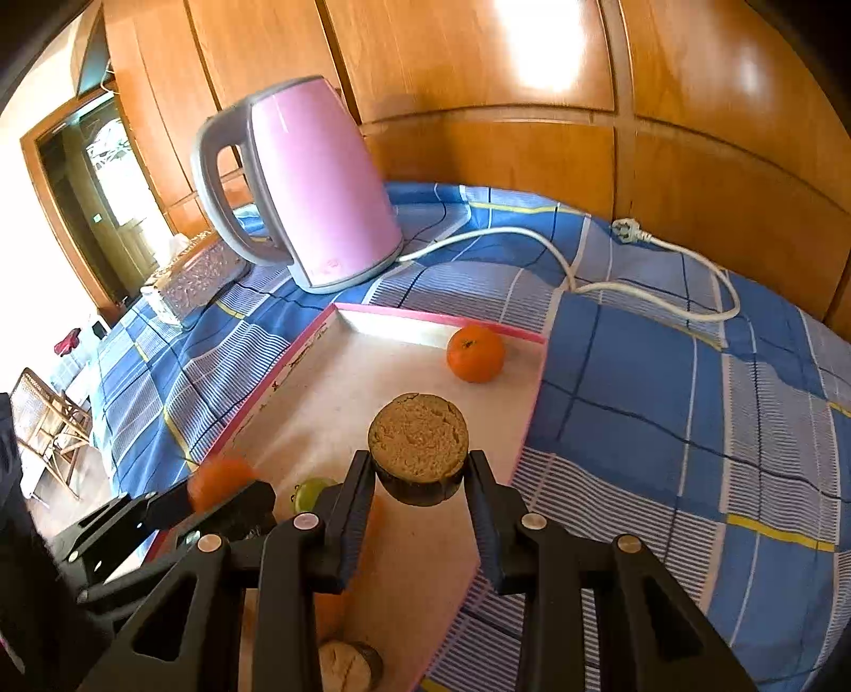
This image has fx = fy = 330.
### If this image were projected onto a thin translucent screen, which side of the orange at pixel (x=474, y=352) would the pink electric kettle at pixel (x=320, y=198) seem to be on, right or left, to someone standing behind the screen?
right

### Once the image is turned upside down by a half-turn rotation, is the orange at pixel (x=474, y=352) on the right or left of the green fruit at pixel (x=306, y=493)?
left

